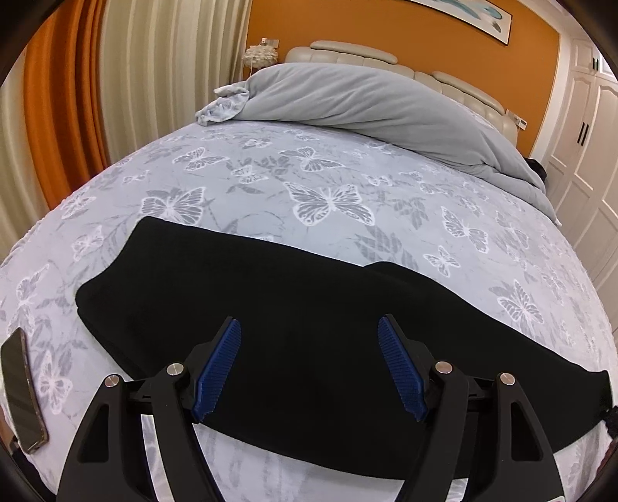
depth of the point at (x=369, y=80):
62 cm
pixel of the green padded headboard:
green padded headboard not visible
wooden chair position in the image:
no wooden chair in this image
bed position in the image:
(x=270, y=173)
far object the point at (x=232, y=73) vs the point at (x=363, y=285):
the point at (x=232, y=73)
